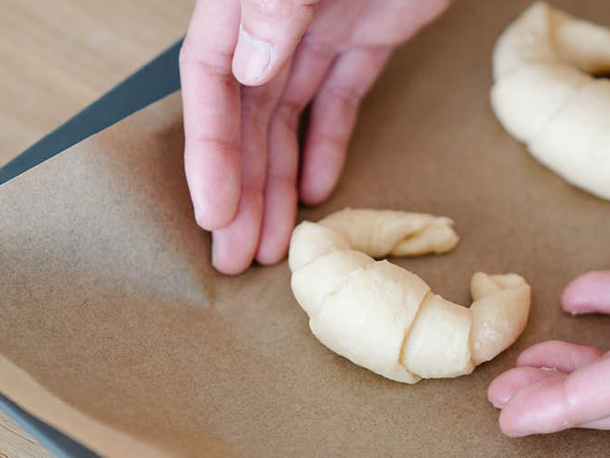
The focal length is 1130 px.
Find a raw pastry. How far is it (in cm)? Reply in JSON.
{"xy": [398, 298], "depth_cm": 39.2}
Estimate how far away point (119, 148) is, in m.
0.409
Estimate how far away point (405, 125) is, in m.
0.491
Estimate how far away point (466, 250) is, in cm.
44.4
